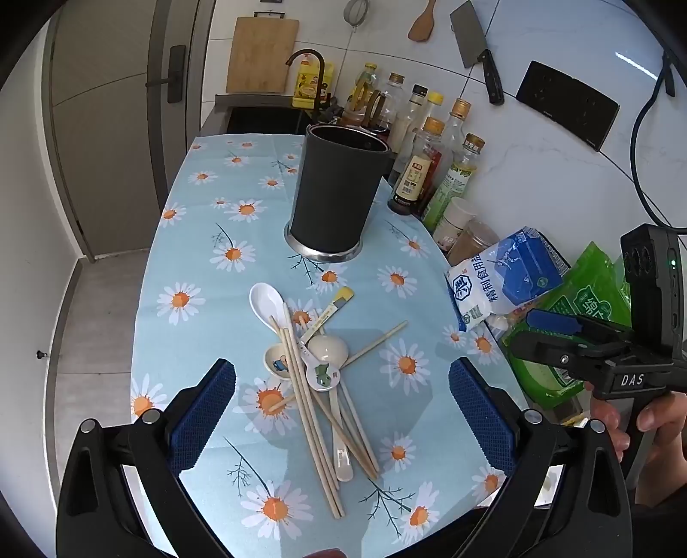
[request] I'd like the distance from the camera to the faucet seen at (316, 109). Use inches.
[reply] approx. 36 inches
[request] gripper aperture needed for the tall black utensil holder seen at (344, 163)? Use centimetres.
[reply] approx. 10 centimetres
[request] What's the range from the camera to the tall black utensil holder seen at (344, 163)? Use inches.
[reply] approx. 11 inches
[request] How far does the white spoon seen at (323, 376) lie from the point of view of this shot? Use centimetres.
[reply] approx. 24 centimetres
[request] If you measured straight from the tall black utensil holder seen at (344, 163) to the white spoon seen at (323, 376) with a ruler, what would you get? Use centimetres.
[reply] approx. 22 centimetres
